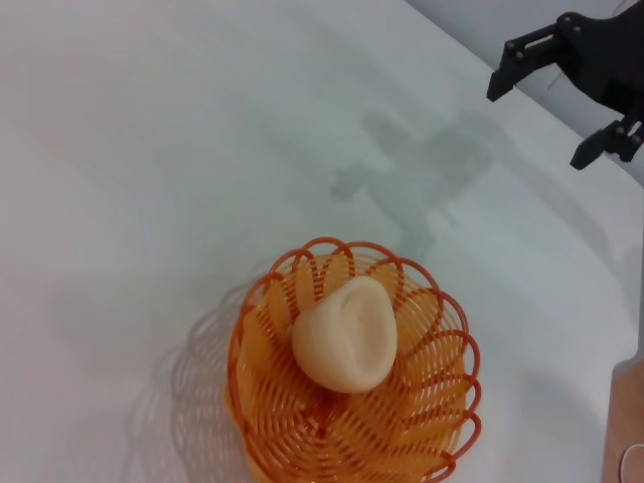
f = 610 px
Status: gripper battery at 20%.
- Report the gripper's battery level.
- The gripper battery is at 20%.
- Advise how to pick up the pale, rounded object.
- Grip it gently from the sides
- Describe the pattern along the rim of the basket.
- Open, overlapping loops
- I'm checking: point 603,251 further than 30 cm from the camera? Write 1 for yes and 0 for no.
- 1
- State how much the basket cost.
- Can't tell from the photo
